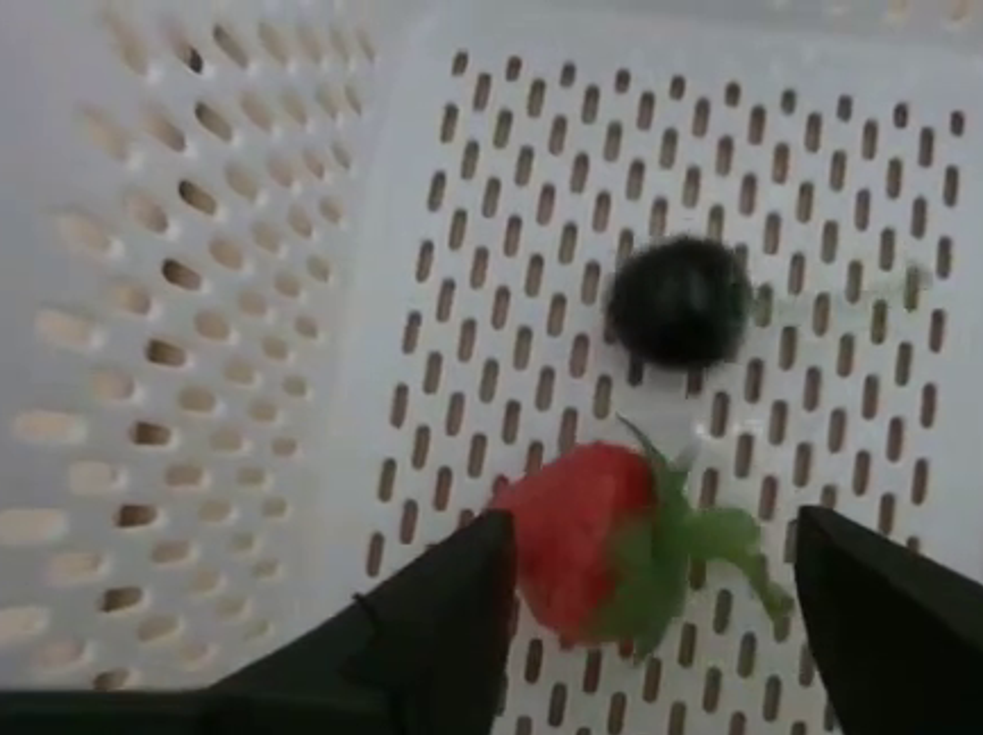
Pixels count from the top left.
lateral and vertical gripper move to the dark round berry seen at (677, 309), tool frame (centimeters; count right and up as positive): (0.8, 2.5)
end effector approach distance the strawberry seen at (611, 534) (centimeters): 2.0
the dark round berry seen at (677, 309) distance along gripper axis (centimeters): 4.3
